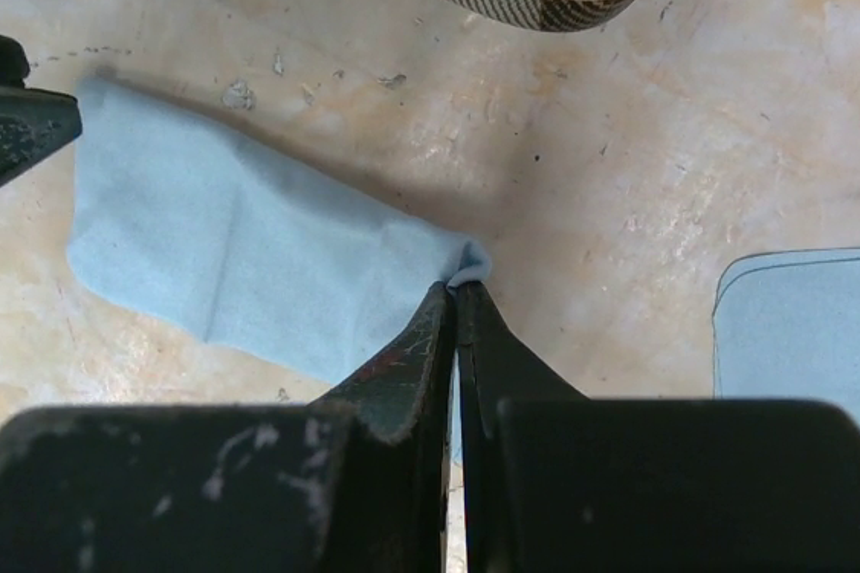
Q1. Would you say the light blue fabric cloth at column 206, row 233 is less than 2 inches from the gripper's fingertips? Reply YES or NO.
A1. NO.

